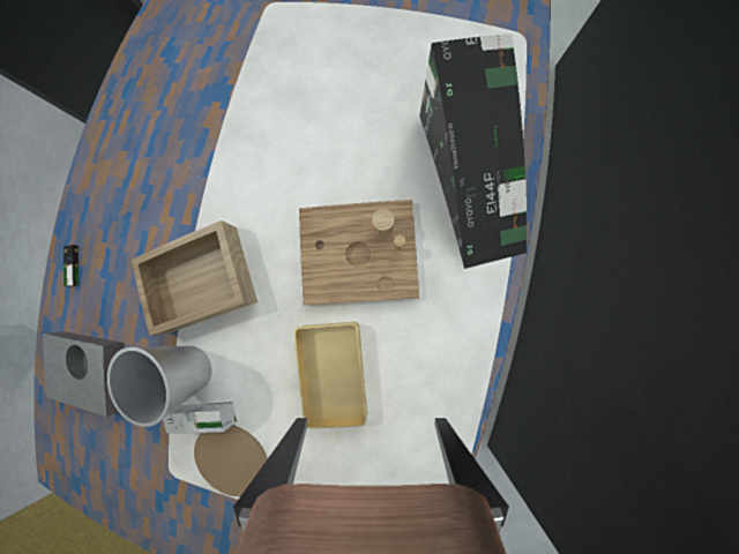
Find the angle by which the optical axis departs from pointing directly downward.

approx. 4°

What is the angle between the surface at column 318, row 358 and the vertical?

approx. 90°

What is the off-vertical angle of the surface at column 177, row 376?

approx. 6°

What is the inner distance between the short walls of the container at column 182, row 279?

approx. 0.10m

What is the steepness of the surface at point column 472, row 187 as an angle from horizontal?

approx. 37°

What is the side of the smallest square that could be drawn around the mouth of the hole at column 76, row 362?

approx. 0.04m

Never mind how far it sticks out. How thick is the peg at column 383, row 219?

approx. 0.02m

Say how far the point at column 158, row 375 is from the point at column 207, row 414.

approx. 0.07m

